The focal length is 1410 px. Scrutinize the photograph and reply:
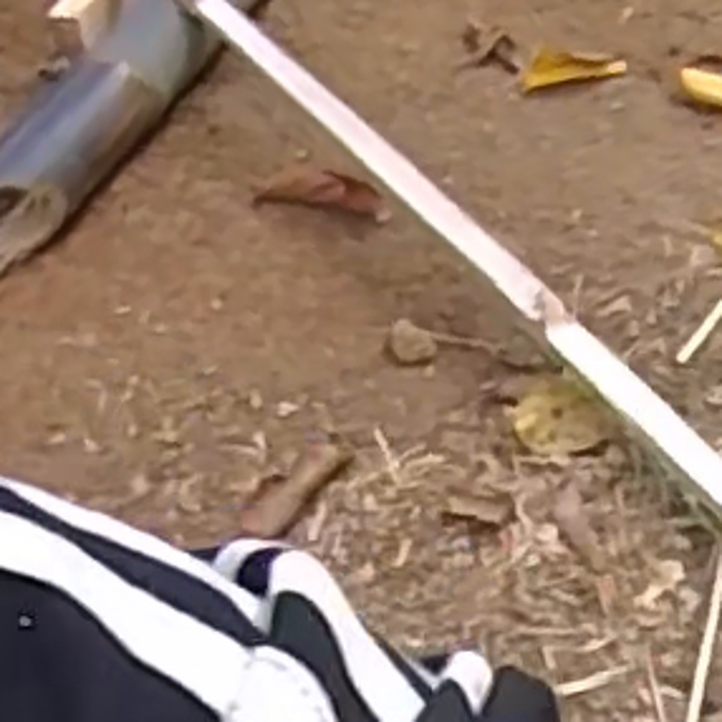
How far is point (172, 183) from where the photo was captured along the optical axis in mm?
1215

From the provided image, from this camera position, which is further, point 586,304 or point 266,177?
point 266,177

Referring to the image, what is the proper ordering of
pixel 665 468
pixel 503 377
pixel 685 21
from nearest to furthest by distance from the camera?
pixel 665 468, pixel 503 377, pixel 685 21

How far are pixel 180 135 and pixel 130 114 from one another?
84 mm

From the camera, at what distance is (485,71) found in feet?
4.305

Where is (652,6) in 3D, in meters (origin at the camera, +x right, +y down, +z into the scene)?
(0.292, -0.355, 1.376)

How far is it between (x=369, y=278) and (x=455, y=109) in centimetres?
23.7

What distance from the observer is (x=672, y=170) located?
1.172 meters

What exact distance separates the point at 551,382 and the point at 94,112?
49.1 centimetres

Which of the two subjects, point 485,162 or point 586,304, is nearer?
point 586,304

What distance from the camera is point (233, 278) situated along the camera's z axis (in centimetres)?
115.7

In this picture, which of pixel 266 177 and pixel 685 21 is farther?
pixel 685 21

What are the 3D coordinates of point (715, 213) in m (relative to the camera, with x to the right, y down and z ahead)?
(0.284, -0.118, 1.109)

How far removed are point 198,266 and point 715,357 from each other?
43.3 centimetres

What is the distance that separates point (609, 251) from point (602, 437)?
0.226 meters

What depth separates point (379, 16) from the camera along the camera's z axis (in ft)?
4.647

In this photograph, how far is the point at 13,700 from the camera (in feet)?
0.539

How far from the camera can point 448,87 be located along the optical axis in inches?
50.96

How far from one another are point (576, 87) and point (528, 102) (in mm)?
48

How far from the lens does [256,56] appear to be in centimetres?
128.4

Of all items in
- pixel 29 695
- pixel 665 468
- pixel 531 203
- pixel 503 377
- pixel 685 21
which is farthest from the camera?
pixel 685 21

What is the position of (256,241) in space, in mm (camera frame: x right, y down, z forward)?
(-85, -98, 1157)

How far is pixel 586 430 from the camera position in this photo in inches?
36.68
